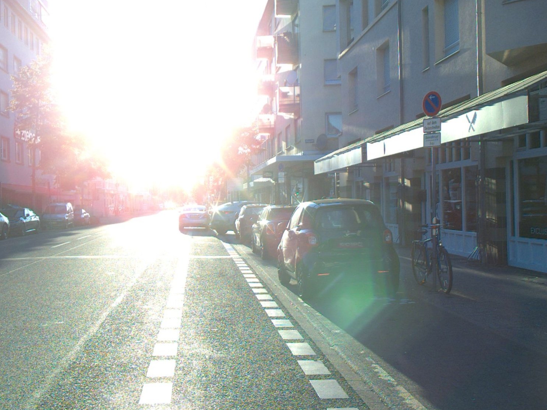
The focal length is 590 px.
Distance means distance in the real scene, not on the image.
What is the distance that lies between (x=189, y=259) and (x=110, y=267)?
104 inches

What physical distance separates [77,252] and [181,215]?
15563mm

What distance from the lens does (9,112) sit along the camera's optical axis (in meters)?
42.7

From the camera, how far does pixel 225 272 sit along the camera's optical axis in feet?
43.6

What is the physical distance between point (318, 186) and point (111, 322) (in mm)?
32908

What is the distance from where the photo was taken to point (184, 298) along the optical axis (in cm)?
965

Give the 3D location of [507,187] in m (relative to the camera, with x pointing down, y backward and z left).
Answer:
(-0.37, -12.88, -5.02)

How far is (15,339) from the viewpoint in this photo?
6.78 meters

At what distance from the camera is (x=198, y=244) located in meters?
22.4

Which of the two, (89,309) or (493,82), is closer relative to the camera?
(89,309)

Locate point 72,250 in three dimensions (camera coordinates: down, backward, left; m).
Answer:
(1.41, -19.21, 6.54)

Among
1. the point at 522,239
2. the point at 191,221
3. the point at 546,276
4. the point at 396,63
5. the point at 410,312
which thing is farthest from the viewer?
the point at 191,221

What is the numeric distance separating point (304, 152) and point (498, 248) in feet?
76.6

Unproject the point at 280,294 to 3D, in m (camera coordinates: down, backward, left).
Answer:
(1.48, -10.33, -0.13)

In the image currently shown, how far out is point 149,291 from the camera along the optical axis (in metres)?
10.5

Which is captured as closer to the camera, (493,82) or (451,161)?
(493,82)

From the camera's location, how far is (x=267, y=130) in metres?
48.2

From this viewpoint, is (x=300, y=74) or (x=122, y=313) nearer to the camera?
(x=122, y=313)

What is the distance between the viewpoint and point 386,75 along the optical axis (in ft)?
68.6

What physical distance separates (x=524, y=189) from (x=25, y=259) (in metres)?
12.8

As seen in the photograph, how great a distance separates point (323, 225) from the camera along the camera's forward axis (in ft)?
31.5

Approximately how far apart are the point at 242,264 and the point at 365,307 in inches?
259

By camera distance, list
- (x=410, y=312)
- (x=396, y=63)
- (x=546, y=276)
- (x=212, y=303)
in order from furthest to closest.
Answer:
1. (x=396, y=63)
2. (x=546, y=276)
3. (x=212, y=303)
4. (x=410, y=312)
